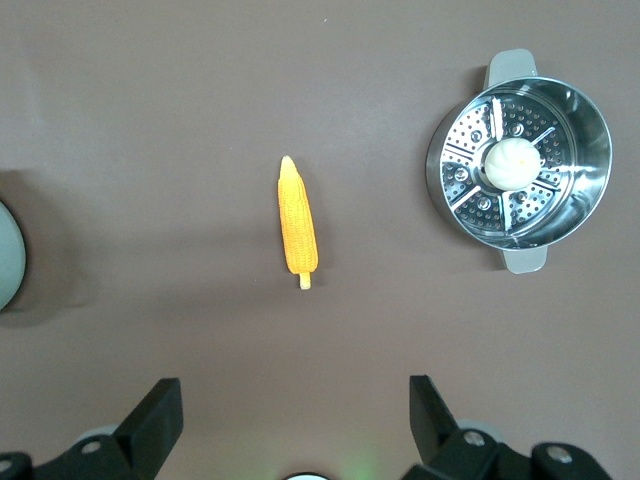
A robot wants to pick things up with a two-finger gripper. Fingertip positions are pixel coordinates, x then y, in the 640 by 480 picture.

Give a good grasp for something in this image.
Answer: [[276, 226], [319, 220]]

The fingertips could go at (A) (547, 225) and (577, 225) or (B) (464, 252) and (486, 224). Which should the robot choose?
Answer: B

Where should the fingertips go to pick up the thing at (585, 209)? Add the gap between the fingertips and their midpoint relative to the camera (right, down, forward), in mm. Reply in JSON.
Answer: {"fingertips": [[456, 99], [471, 113]], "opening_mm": 29, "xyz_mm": [199, -189, 540]}

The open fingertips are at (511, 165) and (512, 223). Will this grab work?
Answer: No

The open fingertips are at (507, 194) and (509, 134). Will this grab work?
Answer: Yes

